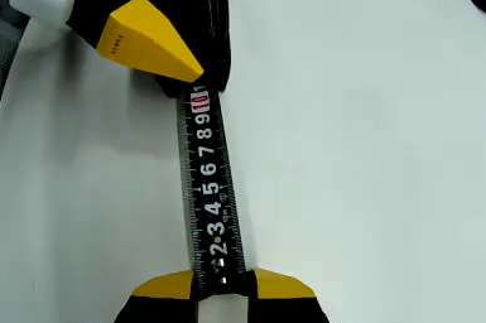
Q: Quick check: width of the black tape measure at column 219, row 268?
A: 2.3 centimeters or so.
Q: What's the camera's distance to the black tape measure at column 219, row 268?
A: The camera is 10.6 centimeters from the black tape measure at column 219, row 268.
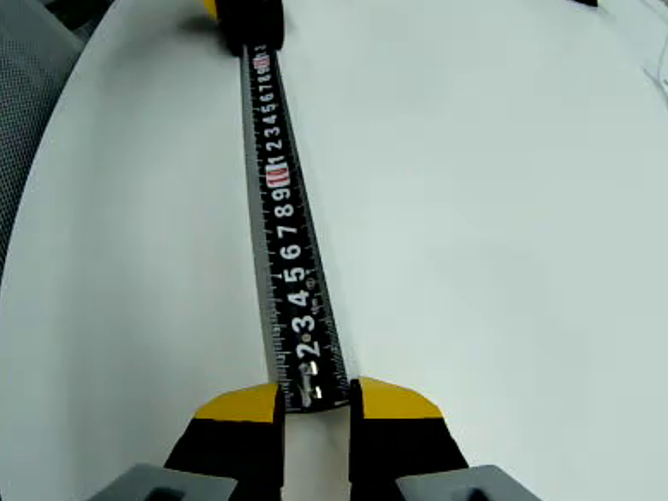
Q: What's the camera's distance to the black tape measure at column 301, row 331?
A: The camera is 12.8 centimeters from the black tape measure at column 301, row 331.
